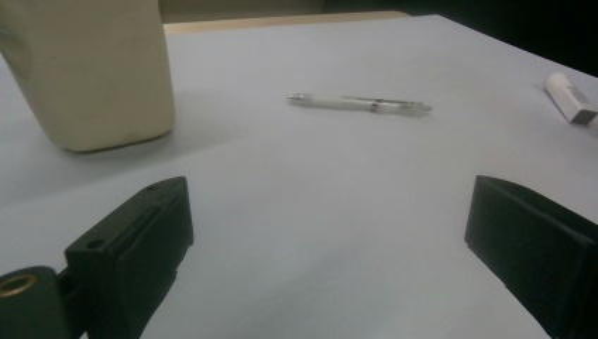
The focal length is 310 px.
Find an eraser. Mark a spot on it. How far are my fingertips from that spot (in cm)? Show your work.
Where the fingertips would meet: at (325, 190), depth ~ 11.4 cm
Eraser: at (574, 105), depth ~ 33.9 cm
Ahead = object depth - fingertip depth = 33.9 - 11.4 = 22.5 cm
Right of the fingertips ~ 29.8 cm
Down from the fingertips ~ -8.0 cm
Distance = sqrt(ahead**2 + right**2 + down**2) = sqrt(22.5**2 + 29.8**2 + (-8.0)**2) = 38.2 cm
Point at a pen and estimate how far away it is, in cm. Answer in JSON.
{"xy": [337, 102], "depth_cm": 30.0}
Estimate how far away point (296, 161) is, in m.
0.236
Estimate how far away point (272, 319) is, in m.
0.149
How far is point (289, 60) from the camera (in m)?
0.372
